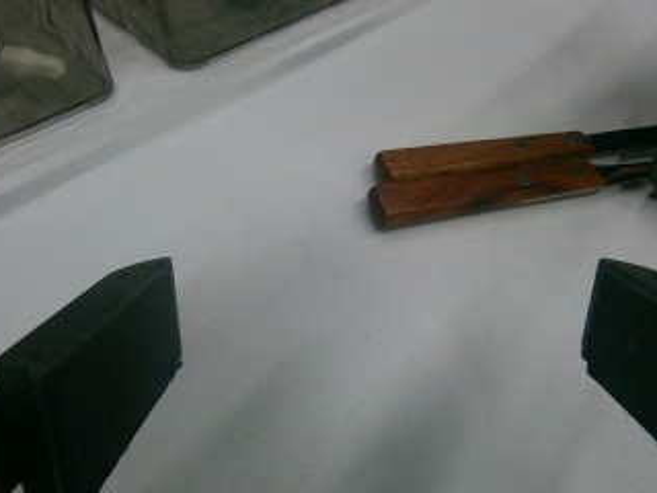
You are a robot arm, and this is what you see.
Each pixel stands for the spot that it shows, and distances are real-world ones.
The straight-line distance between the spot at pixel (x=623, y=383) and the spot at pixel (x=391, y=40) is 0.213 m.
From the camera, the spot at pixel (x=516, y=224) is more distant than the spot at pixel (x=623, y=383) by 0.094 m.
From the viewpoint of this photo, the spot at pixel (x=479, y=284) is 0.153 m away.
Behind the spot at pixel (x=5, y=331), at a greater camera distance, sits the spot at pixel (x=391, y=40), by 0.112 m.
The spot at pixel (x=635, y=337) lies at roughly 0.074 m from the camera.
